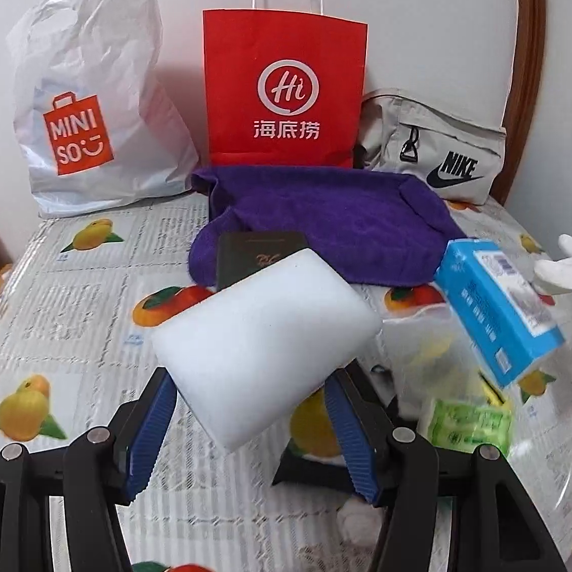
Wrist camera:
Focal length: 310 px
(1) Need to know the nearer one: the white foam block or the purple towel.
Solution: white foam block
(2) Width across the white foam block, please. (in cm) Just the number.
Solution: 5.0
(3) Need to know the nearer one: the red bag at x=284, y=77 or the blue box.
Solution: blue box
